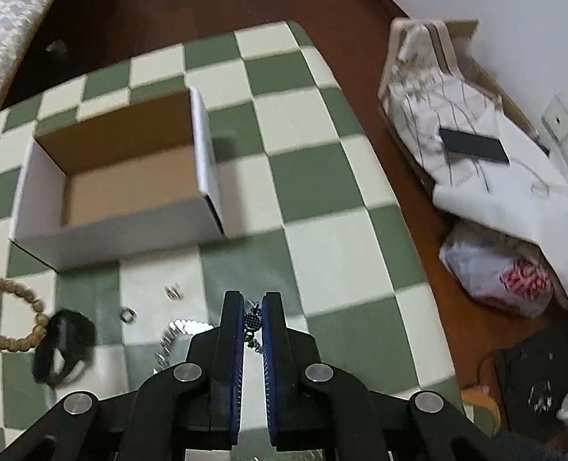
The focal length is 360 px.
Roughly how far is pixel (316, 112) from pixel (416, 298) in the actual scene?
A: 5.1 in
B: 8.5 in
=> B
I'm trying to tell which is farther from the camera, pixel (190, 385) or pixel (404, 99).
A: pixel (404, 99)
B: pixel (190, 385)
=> A
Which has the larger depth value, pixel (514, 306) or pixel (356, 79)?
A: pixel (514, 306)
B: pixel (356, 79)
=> B
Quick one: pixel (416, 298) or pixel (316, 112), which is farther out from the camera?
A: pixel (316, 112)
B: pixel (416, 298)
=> A
